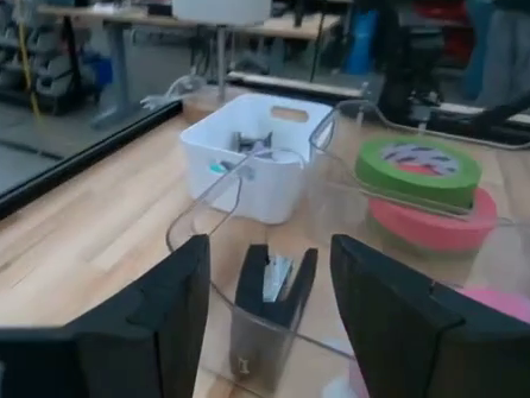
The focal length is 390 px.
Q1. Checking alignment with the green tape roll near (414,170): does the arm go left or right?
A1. right

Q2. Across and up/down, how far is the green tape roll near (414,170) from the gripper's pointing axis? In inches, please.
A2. right by 6.5 inches / down by 2.3 inches

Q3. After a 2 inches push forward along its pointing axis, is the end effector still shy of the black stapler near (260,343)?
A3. yes

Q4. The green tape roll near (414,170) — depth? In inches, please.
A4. ~15.2 inches

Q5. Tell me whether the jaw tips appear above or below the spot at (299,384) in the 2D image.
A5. above

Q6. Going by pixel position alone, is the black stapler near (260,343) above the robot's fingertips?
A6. no

